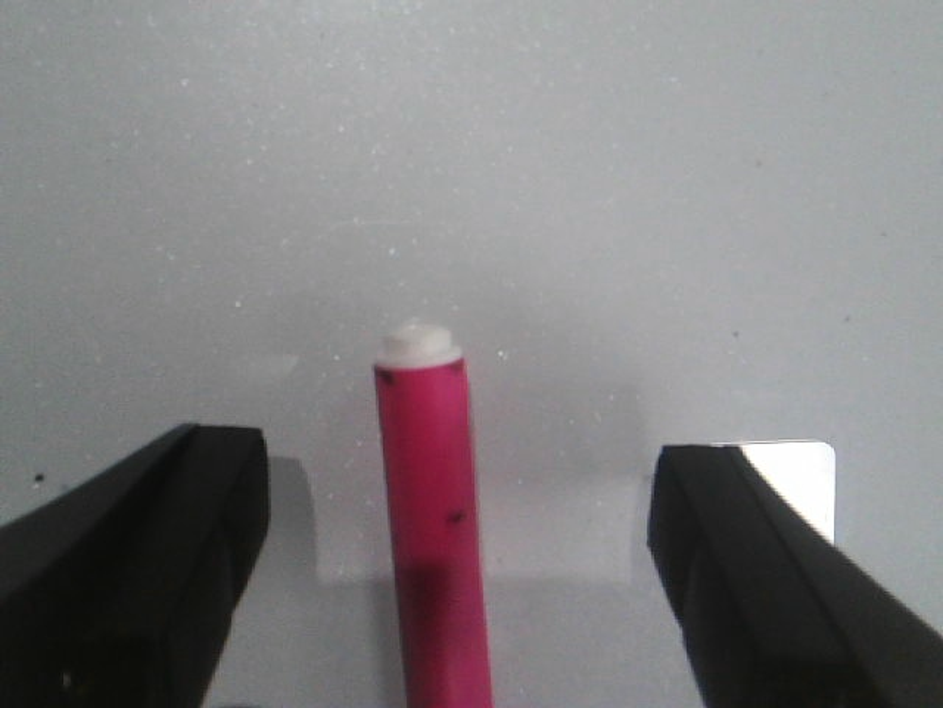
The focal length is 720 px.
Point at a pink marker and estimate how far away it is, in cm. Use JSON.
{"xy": [420, 368], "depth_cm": 12.1}
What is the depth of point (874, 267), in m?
0.137
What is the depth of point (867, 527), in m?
0.140
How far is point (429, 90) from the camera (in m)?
0.131
